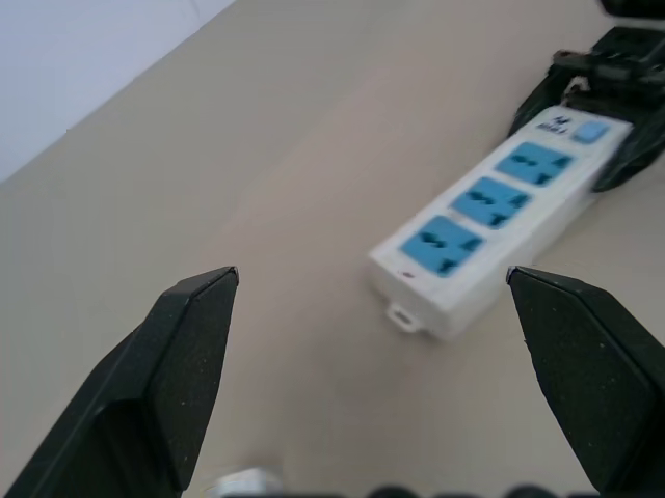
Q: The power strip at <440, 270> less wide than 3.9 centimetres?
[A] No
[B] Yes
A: A
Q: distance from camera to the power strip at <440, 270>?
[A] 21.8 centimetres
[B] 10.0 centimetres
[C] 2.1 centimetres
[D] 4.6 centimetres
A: A
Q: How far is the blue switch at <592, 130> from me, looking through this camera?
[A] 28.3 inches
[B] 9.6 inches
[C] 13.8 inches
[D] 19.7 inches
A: B
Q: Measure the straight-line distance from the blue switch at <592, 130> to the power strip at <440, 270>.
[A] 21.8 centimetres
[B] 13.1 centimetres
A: B
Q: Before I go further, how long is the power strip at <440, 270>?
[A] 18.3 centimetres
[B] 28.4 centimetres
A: A
